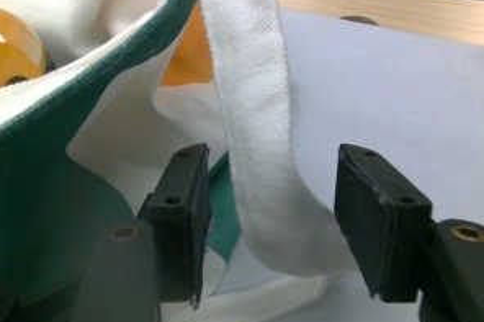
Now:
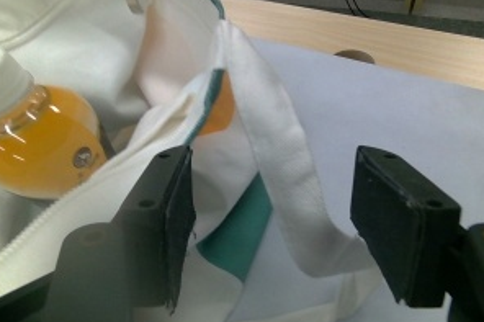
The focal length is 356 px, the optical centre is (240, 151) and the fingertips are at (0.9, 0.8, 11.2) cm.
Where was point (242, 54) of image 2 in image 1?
out of view
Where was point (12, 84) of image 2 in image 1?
out of view
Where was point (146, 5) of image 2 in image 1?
out of view
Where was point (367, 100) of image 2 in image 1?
[371, 62]
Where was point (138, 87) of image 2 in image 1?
[106, 33]
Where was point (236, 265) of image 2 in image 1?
[219, 241]
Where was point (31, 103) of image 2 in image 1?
out of view
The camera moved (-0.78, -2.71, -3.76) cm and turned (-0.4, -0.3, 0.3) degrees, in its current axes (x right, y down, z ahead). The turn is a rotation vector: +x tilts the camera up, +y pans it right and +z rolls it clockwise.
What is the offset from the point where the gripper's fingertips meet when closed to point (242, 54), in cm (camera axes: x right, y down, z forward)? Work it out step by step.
In image 1: out of view, so can't triangulate
Estimated depth ≈ 11.3 cm
Right of the camera = (x − centre x) × depth ÷ focal length = (242 − 240) × 11.3 ÷ 356 = 0.1 cm
Down from the camera = (y − centre y) × depth ÷ focal length = (54 − 151) × 11.3 ÷ 356 = -3.1 cm
Offset = (right, down, depth) − fingertips = (0.1, -3.1, 11.3) − (0.9, 0.8, 11.2) = (-0.8, -3.9, 0.1) cm
Would the fingertips close on that exact spot? no
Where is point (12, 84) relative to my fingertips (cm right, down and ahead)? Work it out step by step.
In image 1: out of view, so can't triangulate
Estimated depth ≈ 15.1 cm
Right of the camera = (x − centre x) × depth ÷ focal length = (12 − 240) × 15.1 ÷ 356 = -9.7 cm
Down from the camera = (y − centre y) × depth ÷ focal length = (84 − 151) × 15.1 ÷ 356 = -2.8 cm
Offset = (right, down, depth) − fingertips = (-9.7, -2.8, 15.1) − (0.9, 0.8, 11.2) = (-10.6, -3.6, 3.9) cm
Would the fingertips close on that exact spot? no
